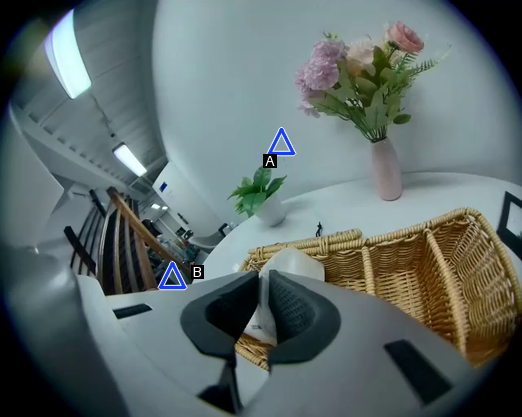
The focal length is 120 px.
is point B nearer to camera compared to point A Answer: No.
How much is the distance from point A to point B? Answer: Roughly 88.6 in.
